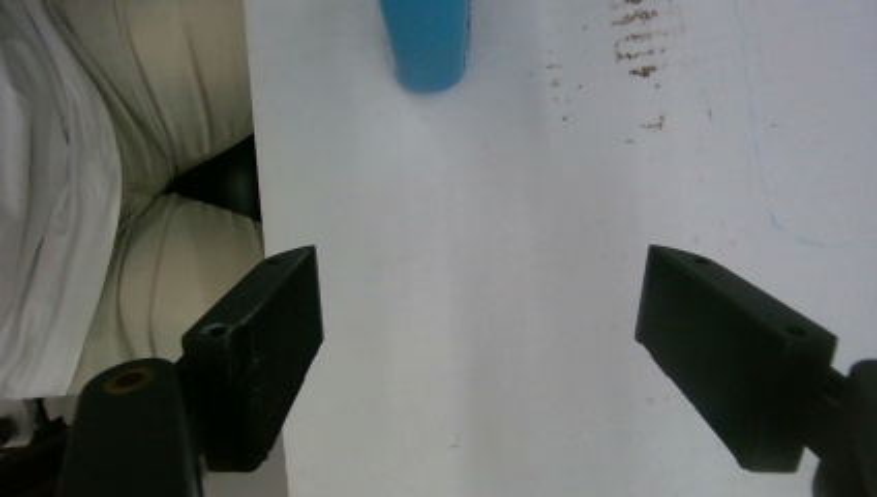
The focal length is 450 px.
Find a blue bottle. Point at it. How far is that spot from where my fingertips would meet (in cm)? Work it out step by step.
Where the fingertips would meet: at (473, 274), depth ≈ 11.2 cm
Blue bottle: at (427, 23), depth ≈ 19.0 cm
Forward = object depth - fingertip depth = 19.0 - 11.2 = 7.8 cm
Right of the fingertips ≈ -1.3 cm
Down from the fingertips ≈ -10.2 cm
Straight-line distance = √(forward² + right² + down²) = √(7.8² + (-1.3)² + (-10.2)²) = 12.9 cm
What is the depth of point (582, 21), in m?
0.271
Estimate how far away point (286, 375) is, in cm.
8.3
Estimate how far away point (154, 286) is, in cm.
37.2
